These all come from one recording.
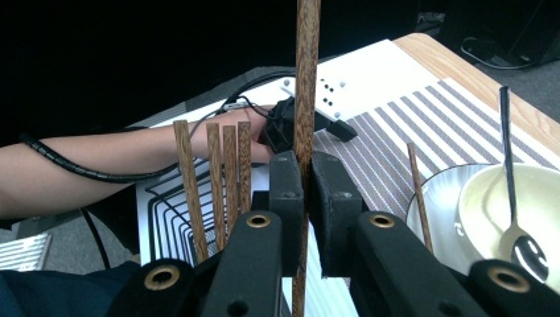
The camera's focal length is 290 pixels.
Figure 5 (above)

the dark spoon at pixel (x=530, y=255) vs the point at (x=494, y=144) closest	the dark spoon at pixel (x=530, y=255)
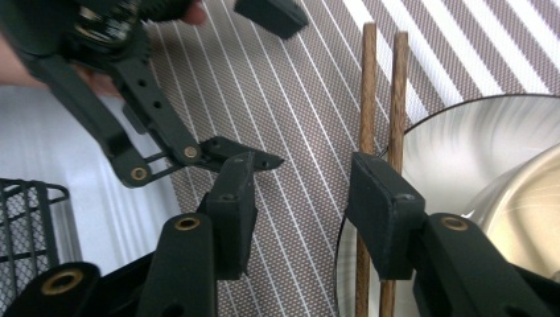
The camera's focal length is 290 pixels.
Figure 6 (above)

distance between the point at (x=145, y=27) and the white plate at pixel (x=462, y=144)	22 centimeters
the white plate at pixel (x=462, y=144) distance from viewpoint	15 centimeters
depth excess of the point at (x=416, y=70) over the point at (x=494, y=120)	3 centimeters
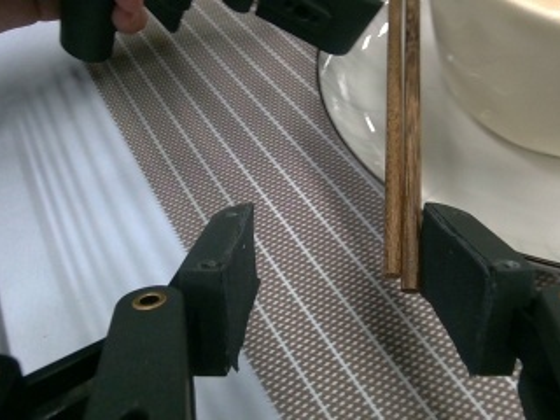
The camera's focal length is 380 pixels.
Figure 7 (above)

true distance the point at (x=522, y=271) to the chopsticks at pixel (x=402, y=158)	4 centimeters
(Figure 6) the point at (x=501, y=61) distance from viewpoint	18 centimeters
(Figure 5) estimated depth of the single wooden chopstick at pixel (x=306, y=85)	9 centimeters
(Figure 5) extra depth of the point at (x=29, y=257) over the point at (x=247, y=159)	97 centimeters
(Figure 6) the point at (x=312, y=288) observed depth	16 centimeters
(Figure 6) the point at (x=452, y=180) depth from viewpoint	16 centimeters
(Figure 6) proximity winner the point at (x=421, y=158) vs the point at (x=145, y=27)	the point at (x=421, y=158)
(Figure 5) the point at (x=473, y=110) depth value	41 centimeters
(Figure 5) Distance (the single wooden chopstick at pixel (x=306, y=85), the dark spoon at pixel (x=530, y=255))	29 centimeters
